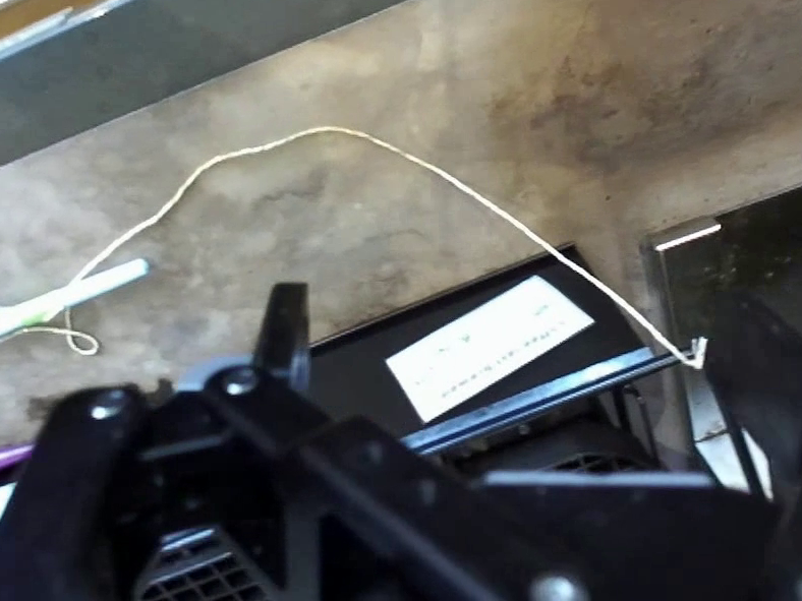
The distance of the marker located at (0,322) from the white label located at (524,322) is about 0.273 m.
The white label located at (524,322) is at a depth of 0.380 m.
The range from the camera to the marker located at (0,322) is 0.392 m.
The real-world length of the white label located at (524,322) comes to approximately 0.095 m.
